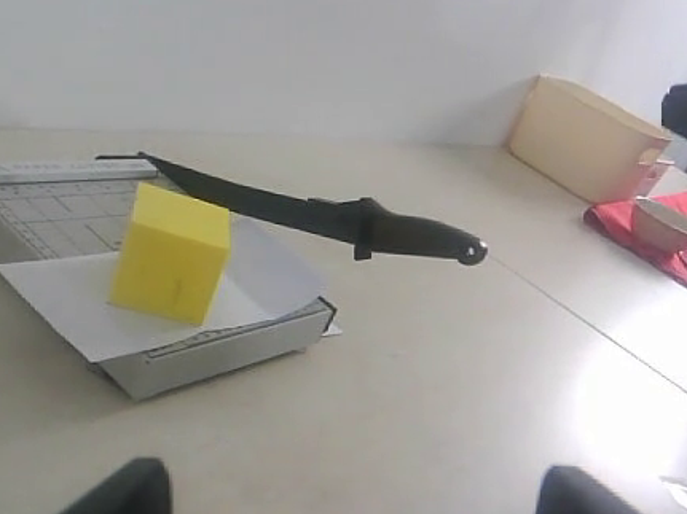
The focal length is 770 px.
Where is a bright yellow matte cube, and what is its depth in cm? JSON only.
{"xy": [174, 253], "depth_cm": 47.0}
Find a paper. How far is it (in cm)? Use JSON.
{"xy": [266, 282], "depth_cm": 57.8}
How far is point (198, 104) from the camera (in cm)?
85.3
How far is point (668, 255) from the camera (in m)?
1.219
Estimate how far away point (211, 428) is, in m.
0.483
